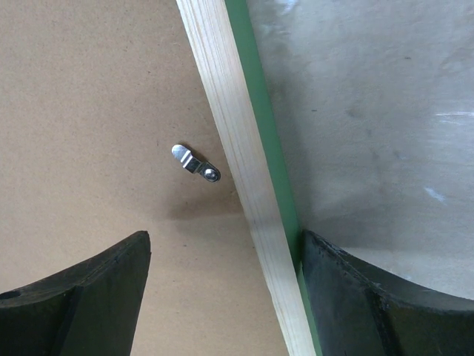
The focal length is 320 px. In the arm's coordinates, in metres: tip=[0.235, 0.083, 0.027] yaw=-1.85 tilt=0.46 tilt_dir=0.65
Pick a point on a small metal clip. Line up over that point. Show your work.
Small metal clip: pixel (197, 166)
Going straight down, the gripper lands at: (230, 219)
Error right in the image ≈ -0.015 m
Error up in the image ≈ 0.028 m
Image right, in the arm's axes = (cos(yaw), sin(yaw)) = (cos(-1.85), sin(-1.85)) = (-0.276, -0.961)
Image up, in the arm's axes = (-sin(yaw), cos(yaw)) = (0.961, -0.276)
Move = error right × image right + error up × image up = -0.015 × (-0.276, -0.961) + 0.028 × (0.961, -0.276) = (0.031, 0.007) m
Target = tip + move = (0.235, 0.083) + (0.031, 0.007) = (0.266, 0.090) m
Distance to move = √(0.031² + 0.007²) = 0.032 m
Lined up to begin with (within 0.02 m)? 0.032 ≥ 0.02, so no
